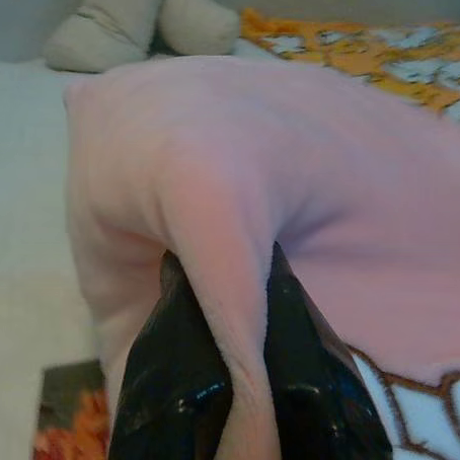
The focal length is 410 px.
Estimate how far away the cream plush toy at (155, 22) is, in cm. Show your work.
True span: about 42.3 cm
Edges: (63, 22), (238, 22)
Span in the image = 238 - 63 = 175 px
Distance = focal length * true span / span in the image = 410 * 42.3 / 175 = 99.1 cm
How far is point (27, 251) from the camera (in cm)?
46.7
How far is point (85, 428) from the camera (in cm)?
29.0
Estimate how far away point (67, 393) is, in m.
0.313
